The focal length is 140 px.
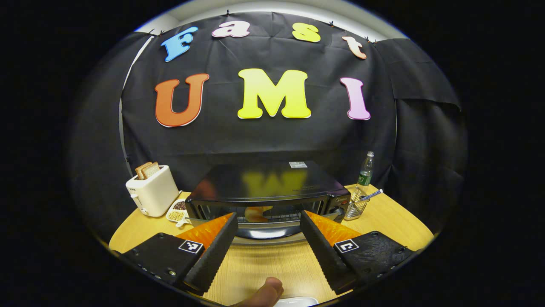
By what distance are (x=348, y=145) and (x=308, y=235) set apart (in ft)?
2.130

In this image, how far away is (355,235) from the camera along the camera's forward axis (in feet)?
0.246

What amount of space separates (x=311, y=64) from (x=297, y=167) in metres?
0.646

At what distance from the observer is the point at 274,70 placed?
54.2 cm

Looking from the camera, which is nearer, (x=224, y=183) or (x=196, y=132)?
(x=224, y=183)

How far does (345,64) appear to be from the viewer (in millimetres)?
524

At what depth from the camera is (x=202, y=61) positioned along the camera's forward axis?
453 mm

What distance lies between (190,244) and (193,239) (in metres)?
0.016

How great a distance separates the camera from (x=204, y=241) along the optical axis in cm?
7.5

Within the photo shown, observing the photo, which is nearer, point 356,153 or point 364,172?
point 364,172

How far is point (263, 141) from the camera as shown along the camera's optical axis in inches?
23.77

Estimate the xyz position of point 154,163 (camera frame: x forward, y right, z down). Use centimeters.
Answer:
(37.7, -44.3, 3.3)

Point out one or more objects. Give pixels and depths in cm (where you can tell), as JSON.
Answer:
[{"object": "handle", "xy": [266, 232]}, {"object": "black electric oven", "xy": [266, 187], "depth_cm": 26.3}]

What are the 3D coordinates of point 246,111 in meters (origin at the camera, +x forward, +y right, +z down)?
(0.568, -0.107, -0.223)

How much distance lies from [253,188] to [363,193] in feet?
1.525

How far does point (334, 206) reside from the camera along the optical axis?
22.7cm

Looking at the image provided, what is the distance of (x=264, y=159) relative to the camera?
0.605m
